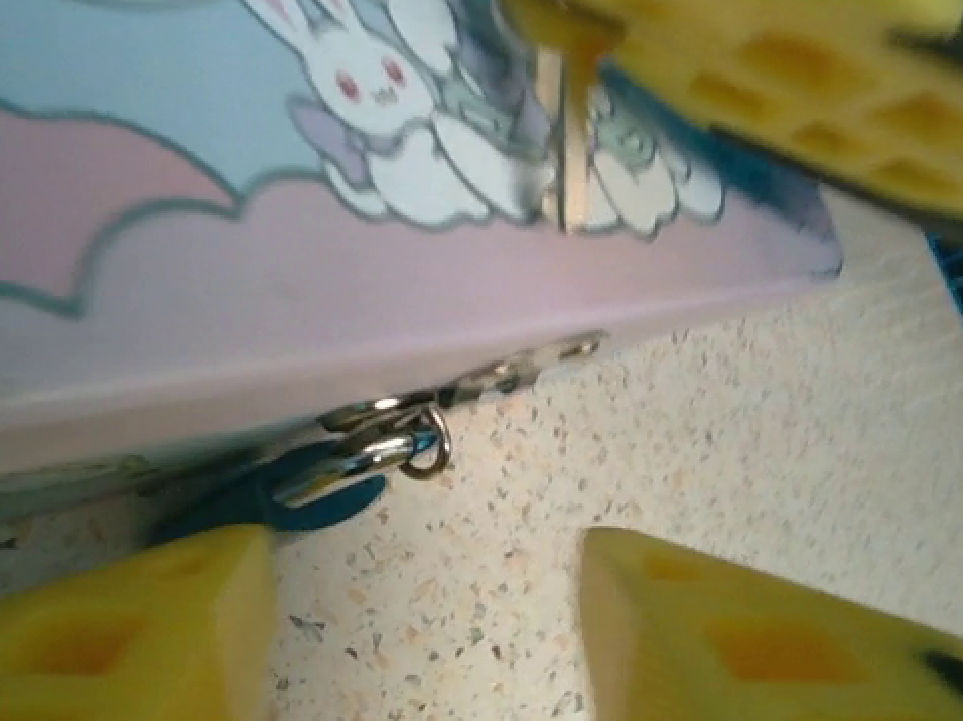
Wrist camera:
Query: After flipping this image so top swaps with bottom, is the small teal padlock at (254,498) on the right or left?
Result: left
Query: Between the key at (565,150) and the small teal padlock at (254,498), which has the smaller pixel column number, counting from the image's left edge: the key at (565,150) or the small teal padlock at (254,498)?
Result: the small teal padlock
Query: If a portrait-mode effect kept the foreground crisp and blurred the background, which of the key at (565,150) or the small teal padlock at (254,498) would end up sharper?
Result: the key
